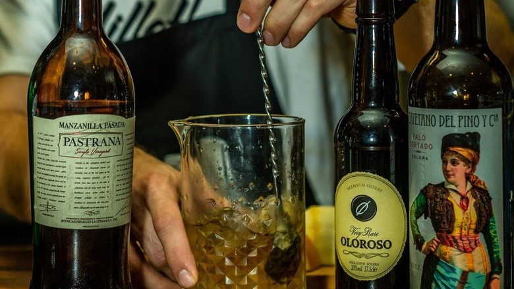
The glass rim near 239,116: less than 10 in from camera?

No

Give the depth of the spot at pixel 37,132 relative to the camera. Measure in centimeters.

Roughly 64.5 cm

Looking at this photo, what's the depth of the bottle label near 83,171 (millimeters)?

Roughly 633 mm

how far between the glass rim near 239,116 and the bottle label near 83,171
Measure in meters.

Roughly 0.138 m

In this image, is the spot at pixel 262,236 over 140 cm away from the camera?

No

